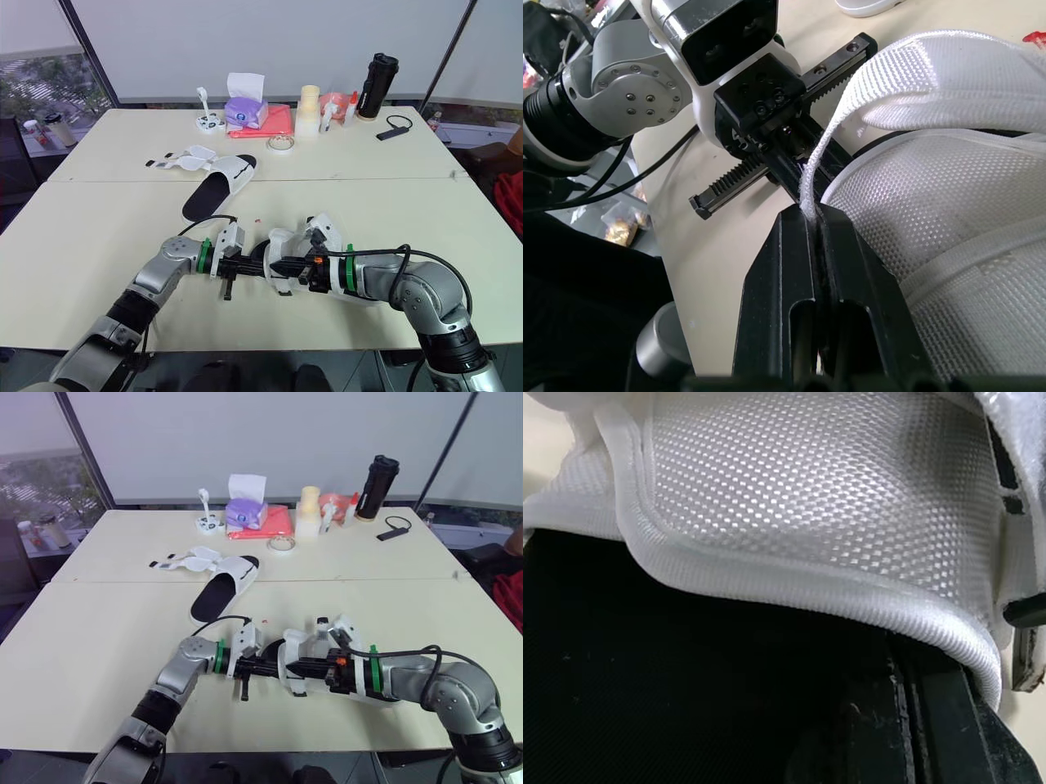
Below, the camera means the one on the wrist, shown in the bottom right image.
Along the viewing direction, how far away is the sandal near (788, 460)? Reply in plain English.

The camera is 8.2cm from the sandal near (788, 460).

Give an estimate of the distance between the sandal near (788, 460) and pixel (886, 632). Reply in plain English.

approx 3.0cm

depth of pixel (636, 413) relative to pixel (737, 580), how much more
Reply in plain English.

Roughly 2.7cm.

